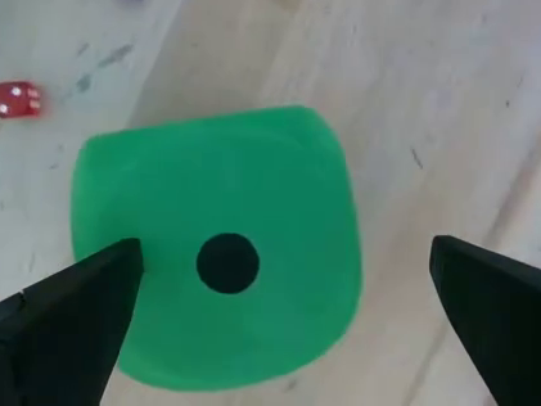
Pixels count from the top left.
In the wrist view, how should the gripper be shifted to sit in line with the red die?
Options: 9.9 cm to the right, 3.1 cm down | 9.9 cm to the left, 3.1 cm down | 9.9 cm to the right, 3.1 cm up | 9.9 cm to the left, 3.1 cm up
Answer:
9.9 cm to the left, 3.1 cm up
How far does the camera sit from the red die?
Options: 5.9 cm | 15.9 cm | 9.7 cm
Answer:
15.9 cm
